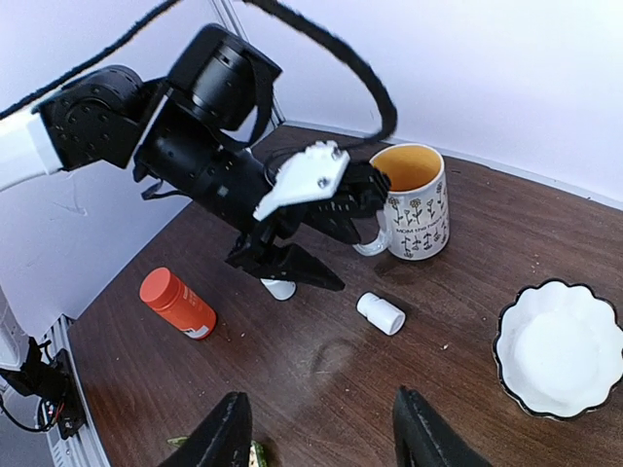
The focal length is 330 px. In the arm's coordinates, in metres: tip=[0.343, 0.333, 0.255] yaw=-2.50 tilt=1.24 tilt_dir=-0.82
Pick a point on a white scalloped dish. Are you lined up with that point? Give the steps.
White scalloped dish: pixel (559, 341)
Going straight down, the gripper lands at: (402, 465)
Offset right in the picture ≈ 0.180 m
Offset up in the picture ≈ 0.082 m
Picture right, in the arm's axes = (cos(yaw), sin(yaw)) = (cos(-2.50), sin(-2.50)) = (-0.801, -0.598)
Picture up, in the arm's axes = (-sin(yaw), cos(yaw)) = (0.598, -0.801)
Move = offset right · picture right + offset up · picture up = 0.180 · (-0.801, -0.598) + 0.082 · (0.598, -0.801) = (-0.095, -0.173) m
New position = tip + move = (0.343, 0.333) + (-0.095, -0.173) = (0.248, 0.160) m
Distance to move = √((-0.095)² + (-0.173)²) = 0.197 m
Lined up (within 0.02 m)? 0.197 ≥ 0.02, so no
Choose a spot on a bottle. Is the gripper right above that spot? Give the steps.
Bottle: pixel (165, 294)
Going straight down, the gripper lands at: (402, 465)
Offset right in the picture ≈ -0.236 m
Offset up in the picture ≈ 0.181 m
Picture right, in the arm's axes = (cos(yaw), sin(yaw)) = (cos(-2.50), sin(-2.50)) = (-0.801, -0.598)
Picture up, in the arm's axes = (-sin(yaw), cos(yaw)) = (0.598, -0.801)
Move = offset right · picture right + offset up · picture up = -0.236 · (-0.801, -0.598) + 0.181 · (0.598, -0.801) = (0.297, -0.004) m
New position = tip + move = (0.343, 0.333) + (0.297, -0.004) = (0.640, 0.329) m
Distance to move = √(0.297² + (-0.004)²) = 0.297 m
Lined up (within 0.02 m)? 0.297 ≥ 0.02, so no
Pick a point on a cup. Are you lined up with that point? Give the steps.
Cup: pixel (414, 219)
Going straight down, the gripper lands at: (402, 465)
Offset right in the picture ≈ 0.057 m
Offset up in the picture ≈ 0.227 m
Picture right, in the arm's axes = (cos(yaw), sin(yaw)) = (cos(-2.50), sin(-2.50)) = (-0.801, -0.598)
Picture up, in the arm's axes = (-sin(yaw), cos(yaw)) = (0.598, -0.801)
Move = offset right · picture right + offset up · picture up = 0.057 · (-0.801, -0.598) + 0.227 · (0.598, -0.801) = (0.090, -0.216) m
New position = tip + move = (0.343, 0.333) + (0.090, -0.216) = (0.433, 0.117) m
Distance to move = √(0.090² + (-0.216)²) = 0.234 m
Lined up (within 0.02 m)? 0.234 ≥ 0.02, so no
